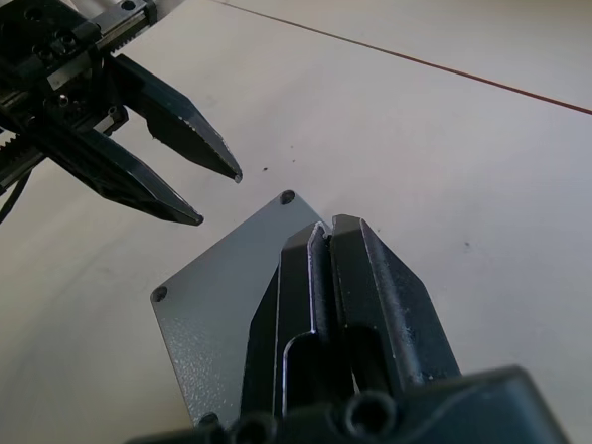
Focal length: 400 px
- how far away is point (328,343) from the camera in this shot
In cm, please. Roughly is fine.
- roughly 6cm
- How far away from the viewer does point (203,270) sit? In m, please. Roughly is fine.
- roughly 0.15m
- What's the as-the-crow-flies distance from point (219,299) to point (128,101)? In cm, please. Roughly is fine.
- roughly 11cm
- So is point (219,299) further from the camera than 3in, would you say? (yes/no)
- yes
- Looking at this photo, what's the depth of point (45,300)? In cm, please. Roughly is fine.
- roughly 28cm
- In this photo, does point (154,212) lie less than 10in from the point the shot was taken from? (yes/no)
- yes
